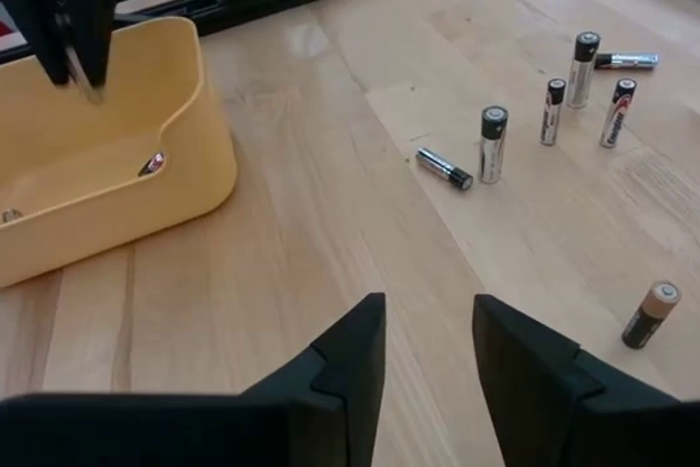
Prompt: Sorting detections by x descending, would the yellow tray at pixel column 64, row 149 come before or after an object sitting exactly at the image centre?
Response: after

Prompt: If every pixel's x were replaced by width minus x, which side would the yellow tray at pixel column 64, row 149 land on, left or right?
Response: right

